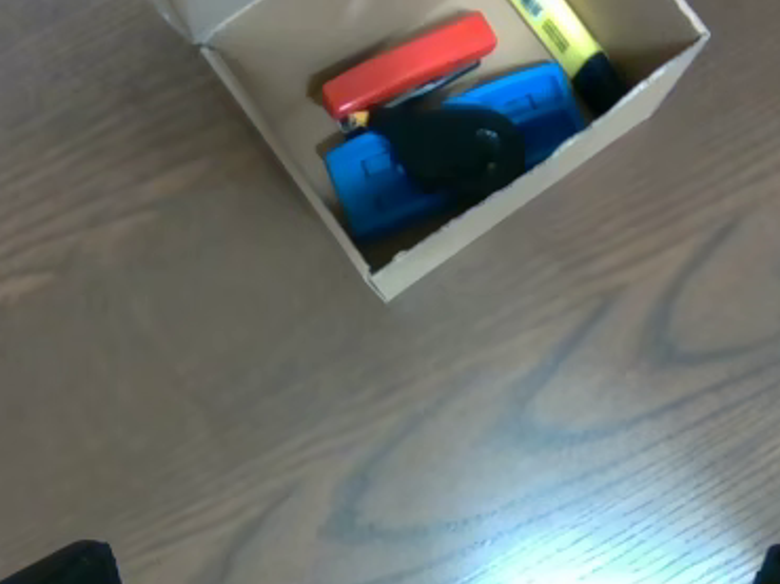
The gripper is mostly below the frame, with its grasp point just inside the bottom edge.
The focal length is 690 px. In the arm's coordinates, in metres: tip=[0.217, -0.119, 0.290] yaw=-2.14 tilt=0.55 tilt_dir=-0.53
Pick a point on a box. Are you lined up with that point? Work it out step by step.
Box: pixel (285, 17)
Going straight down, the gripper lands at: (438, 445)
Offset right in the picture ≈ -0.077 m
Offset up in the picture ≈ 0.215 m
Picture right, in the arm's axes = (cos(yaw), sin(yaw)) = (cos(-2.14), sin(-2.14)) = (-0.539, -0.842)
Picture up, in the arm's axes = (-sin(yaw), cos(yaw)) = (0.842, -0.539)
Move = offset right * picture right + offset up * picture up = -0.077 * (-0.539, -0.842) + 0.215 * (0.842, -0.539) = (0.223, -0.051) m
Goal = tip + move = (0.217, -0.119) + (0.223, -0.051) = (0.440, -0.170) m
Distance to move = sqrt(0.223^2 + (-0.051)^2) = 0.229 m
Lined up (within 0.02 m)? 0.229 >= 0.02, so no
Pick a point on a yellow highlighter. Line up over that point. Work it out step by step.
Yellow highlighter: pixel (589, 76)
Going straight down, the gripper lands at: (438, 445)
Offset right in the picture ≈ 0.085 m
Offset up in the picture ≈ 0.207 m
Picture right, in the arm's axes = (cos(yaw), sin(yaw)) = (cos(-2.14), sin(-2.14)) = (-0.539, -0.842)
Picture up, in the arm's axes = (-sin(yaw), cos(yaw)) = (0.842, -0.539)
Move = offset right * picture right + offset up * picture up = 0.085 * (-0.539, -0.842) + 0.207 * (0.842, -0.539) = (0.128, -0.183) m
Goal = tip + move = (0.217, -0.119) + (0.128, -0.183) = (0.345, -0.302) m
Distance to move = sqrt(0.128^2 + (-0.183)^2) = 0.223 m
Lined up to begin with (within 0.02 m)? 0.223 >= 0.02, so no
